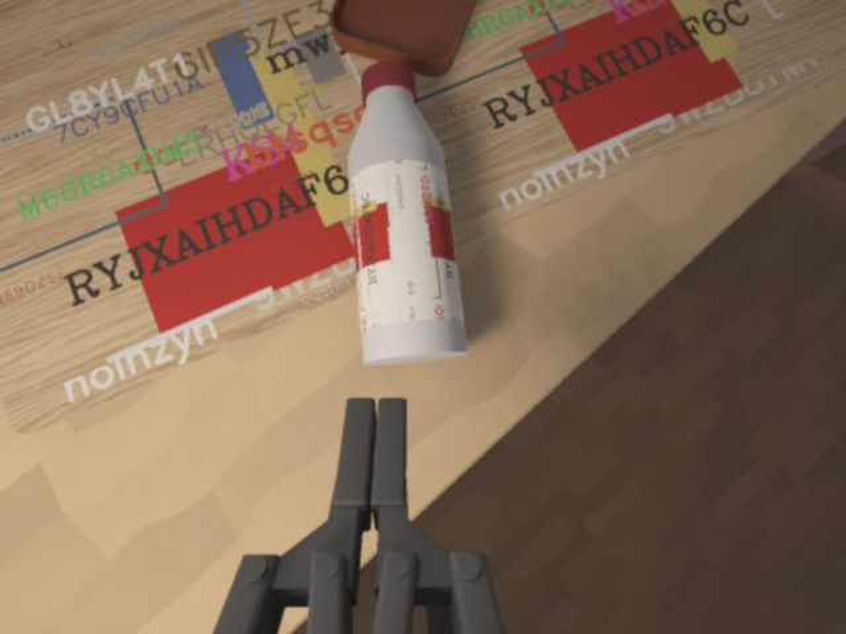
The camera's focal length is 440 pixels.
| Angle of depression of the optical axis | 80 degrees |
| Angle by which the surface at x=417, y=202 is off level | 17 degrees |
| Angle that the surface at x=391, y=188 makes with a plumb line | 83 degrees |
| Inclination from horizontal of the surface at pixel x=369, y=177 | 33 degrees |
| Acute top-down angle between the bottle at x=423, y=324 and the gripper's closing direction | 84 degrees |
